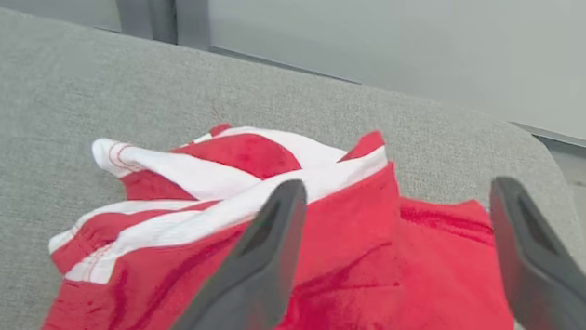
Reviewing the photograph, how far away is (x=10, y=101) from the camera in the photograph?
33.7 cm

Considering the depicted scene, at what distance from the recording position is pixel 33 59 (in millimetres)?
348

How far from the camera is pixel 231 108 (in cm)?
33.8

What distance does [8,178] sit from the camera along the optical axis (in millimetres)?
303

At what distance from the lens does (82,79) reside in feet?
1.150

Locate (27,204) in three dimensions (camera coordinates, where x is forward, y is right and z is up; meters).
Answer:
(0.296, -0.148, -0.022)

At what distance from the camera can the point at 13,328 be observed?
0.259 metres

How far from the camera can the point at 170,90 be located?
340 mm

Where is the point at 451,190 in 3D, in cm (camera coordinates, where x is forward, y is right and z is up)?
(32.3, 11.6, -1.9)

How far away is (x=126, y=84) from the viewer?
1.132 feet

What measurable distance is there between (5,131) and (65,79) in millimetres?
53

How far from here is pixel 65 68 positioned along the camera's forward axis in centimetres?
34.9

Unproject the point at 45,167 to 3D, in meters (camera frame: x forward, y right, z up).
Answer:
(0.311, -0.146, -0.001)
